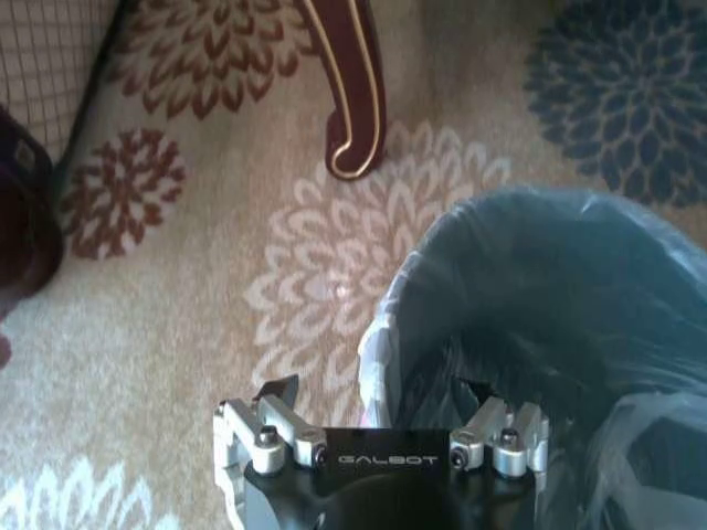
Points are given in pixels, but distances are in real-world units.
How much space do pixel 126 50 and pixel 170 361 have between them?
58.5cm

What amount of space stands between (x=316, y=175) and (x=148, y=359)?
32.1 centimetres

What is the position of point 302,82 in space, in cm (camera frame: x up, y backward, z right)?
(26.4, -67.8, -10.6)

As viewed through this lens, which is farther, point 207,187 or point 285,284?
point 207,187

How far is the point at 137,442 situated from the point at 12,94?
0.418m

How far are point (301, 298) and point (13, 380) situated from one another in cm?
41.1

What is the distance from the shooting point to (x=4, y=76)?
0.503 metres

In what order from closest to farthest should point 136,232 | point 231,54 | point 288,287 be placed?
point 288,287 → point 136,232 → point 231,54

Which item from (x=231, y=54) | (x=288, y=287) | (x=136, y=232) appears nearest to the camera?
(x=288, y=287)

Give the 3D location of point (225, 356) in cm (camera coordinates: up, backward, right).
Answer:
(-9.0, -48.4, -17.9)

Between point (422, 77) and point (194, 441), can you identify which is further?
point (422, 77)

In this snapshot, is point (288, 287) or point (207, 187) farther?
point (207, 187)

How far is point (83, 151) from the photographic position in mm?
667

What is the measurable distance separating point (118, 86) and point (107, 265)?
1.103 ft

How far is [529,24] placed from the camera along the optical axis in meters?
0.663

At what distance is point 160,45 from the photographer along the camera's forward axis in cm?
76.4

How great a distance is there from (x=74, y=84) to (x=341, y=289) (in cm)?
55.5

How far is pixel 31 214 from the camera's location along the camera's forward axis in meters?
0.523

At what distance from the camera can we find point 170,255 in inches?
22.01

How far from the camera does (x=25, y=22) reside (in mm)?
534

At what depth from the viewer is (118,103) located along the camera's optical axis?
2.331 feet

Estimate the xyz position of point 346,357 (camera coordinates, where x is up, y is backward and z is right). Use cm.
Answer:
(-8.8, -46.8, -1.5)

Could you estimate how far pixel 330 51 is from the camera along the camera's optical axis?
0.423 m
